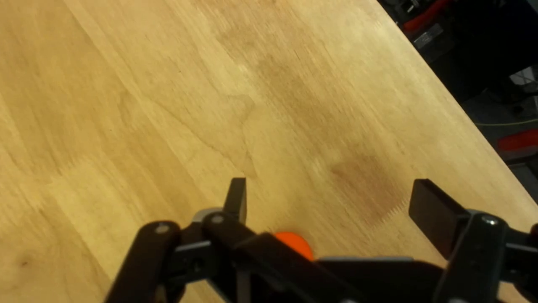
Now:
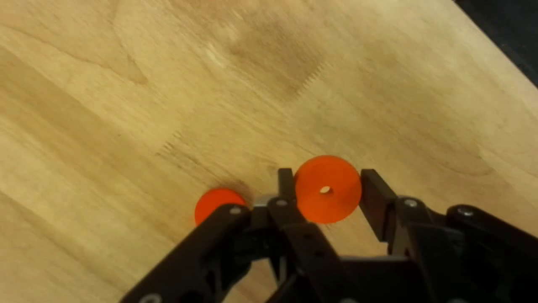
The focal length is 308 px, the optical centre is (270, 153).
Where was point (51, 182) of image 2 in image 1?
hidden
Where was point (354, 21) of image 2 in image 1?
[436, 171]
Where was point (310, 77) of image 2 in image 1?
[394, 209]
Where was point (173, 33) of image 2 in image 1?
[289, 143]
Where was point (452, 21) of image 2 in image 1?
[514, 191]
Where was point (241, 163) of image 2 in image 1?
hidden
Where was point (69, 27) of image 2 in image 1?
[206, 117]
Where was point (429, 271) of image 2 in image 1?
on the gripper
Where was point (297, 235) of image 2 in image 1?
on the gripper
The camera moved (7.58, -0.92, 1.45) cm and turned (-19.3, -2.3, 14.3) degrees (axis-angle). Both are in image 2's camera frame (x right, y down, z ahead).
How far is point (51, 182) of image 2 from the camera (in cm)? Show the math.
Match in image 1: hidden, so can't triangulate
Depth ≈ 20.5 cm
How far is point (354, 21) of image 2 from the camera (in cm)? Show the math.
Match in image 1: (436, 171)
Lens distortion: small
Corrected for the turn = (436, 171) rotated by (19.3, 2.3, -14.3) degrees = (449, 17)
Parallax in x = 449 − 354 = 95 px
Pixels from centre = 449 − 270 = 179 px
Depth = (focal length × move right − pixels from centre × move ahead) / parallax = (308 × 7.58 − 179 × 1.45) / 95 = (2334.64 − 259.55) / 95 = 2075.09 / 95 = 21.8 cm
